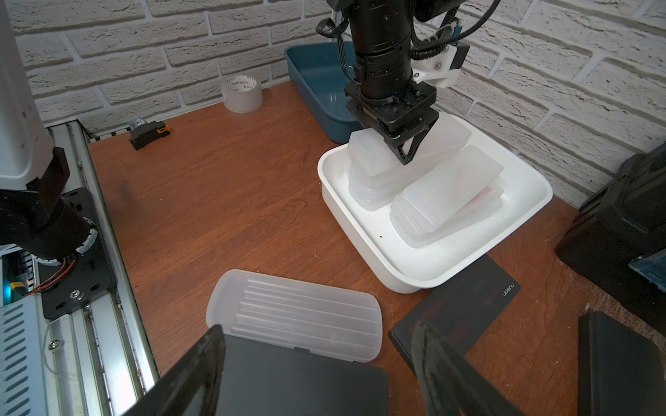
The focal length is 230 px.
Seen from the gripper's frame, the fingertips reach the thin matte black case seen at (302, 381) by moving 2 cm to the left, 18 cm down and 8 cm forward.
